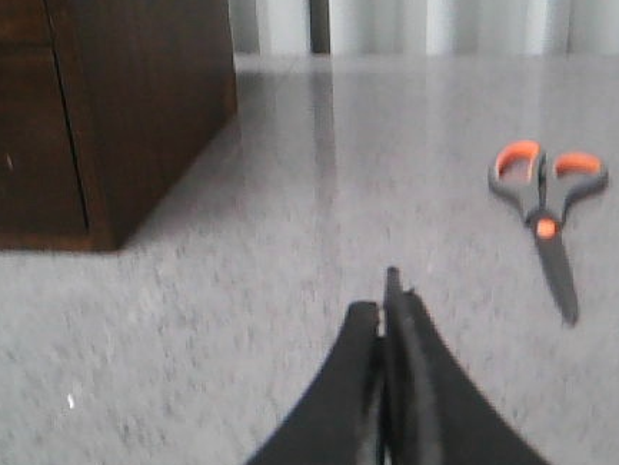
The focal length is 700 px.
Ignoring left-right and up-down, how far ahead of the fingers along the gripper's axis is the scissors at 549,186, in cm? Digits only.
32.2
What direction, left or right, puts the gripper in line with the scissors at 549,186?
right
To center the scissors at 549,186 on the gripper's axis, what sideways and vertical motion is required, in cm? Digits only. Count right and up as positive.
[10.6, -10.5]
